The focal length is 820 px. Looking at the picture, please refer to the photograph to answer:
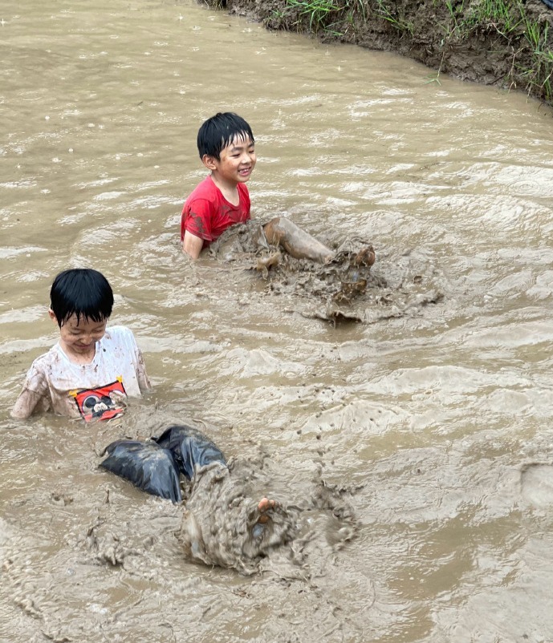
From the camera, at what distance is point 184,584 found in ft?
8.28

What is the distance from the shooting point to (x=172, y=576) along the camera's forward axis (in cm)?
257

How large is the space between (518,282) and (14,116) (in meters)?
4.50

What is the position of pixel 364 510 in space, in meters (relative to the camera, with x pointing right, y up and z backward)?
(0.31, -0.66, -2.85)

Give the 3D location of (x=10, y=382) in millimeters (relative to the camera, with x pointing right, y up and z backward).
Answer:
(-1225, -282, -3752)

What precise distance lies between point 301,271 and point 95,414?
1.64 meters

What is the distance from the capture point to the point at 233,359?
3.90m

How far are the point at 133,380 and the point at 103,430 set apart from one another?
0.93 feet

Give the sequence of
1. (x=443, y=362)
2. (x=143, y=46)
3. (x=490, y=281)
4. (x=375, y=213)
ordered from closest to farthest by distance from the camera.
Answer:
(x=443, y=362) → (x=490, y=281) → (x=375, y=213) → (x=143, y=46)

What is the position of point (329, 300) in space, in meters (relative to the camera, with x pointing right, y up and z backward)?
(0.28, 0.11, -4.33)

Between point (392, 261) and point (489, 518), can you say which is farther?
point (392, 261)

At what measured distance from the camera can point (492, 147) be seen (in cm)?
616

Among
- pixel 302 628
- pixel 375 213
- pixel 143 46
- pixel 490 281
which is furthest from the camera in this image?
pixel 143 46

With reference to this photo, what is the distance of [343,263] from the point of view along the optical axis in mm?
4496

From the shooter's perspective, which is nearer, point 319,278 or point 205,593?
point 205,593

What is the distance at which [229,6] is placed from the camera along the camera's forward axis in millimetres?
10086

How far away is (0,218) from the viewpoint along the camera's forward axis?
207 inches

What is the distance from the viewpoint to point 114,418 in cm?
349

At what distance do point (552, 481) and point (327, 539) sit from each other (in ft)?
2.78

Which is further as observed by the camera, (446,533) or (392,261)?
(392,261)

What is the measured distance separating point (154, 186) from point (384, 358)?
2.68 m

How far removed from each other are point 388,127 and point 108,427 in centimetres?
408

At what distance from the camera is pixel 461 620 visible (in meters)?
2.34
